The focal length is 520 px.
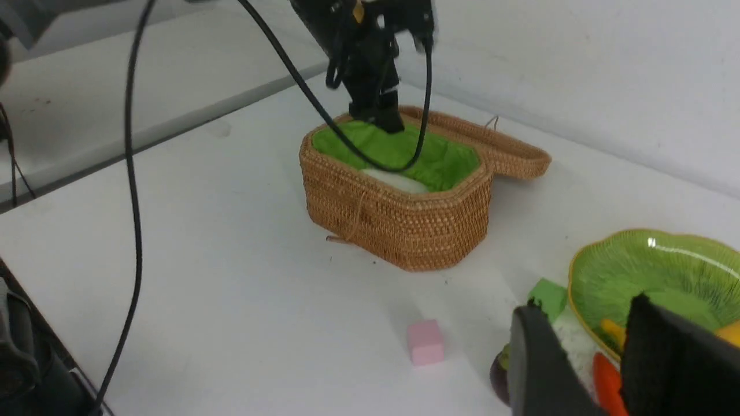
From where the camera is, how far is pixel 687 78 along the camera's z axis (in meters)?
0.776

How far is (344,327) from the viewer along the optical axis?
642mm

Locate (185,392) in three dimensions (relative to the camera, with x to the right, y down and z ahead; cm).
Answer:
(-21.7, 19.4, 58.6)

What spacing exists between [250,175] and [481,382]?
553mm

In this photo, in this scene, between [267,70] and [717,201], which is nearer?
[717,201]

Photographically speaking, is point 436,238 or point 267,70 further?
point 267,70

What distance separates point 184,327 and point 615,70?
0.754 metres

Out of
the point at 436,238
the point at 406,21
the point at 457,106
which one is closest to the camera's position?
the point at 406,21

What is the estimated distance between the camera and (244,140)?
102.7cm

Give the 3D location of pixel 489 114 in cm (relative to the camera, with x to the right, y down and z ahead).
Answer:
(21.9, -20.8, 106.0)

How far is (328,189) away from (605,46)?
1.664 ft

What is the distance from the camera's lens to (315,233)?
0.788 metres

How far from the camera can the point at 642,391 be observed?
4.23 inches

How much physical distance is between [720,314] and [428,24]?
18.72 inches

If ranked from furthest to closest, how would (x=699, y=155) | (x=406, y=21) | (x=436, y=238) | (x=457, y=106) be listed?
(x=457, y=106), (x=699, y=155), (x=436, y=238), (x=406, y=21)

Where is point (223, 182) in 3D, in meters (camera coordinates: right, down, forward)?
(-0.273, -0.061, 0.910)

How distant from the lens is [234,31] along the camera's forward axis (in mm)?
1486

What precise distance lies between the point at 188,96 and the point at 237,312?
66.0 cm

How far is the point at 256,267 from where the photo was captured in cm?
73.7

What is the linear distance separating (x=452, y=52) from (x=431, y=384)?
728mm

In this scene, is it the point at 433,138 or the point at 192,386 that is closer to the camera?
the point at 192,386

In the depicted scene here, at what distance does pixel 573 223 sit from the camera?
0.776 meters

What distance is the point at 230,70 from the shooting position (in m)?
1.257
